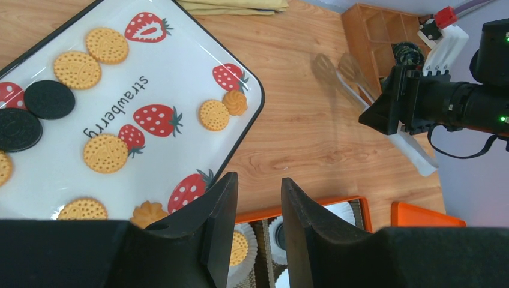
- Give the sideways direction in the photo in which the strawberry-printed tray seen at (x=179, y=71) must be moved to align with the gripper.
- right
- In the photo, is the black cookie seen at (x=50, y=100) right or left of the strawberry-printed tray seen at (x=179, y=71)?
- left
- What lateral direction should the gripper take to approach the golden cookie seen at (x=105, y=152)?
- left
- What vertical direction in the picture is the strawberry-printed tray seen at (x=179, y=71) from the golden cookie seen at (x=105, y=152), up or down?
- up
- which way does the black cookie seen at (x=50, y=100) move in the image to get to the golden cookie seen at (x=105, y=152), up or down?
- down
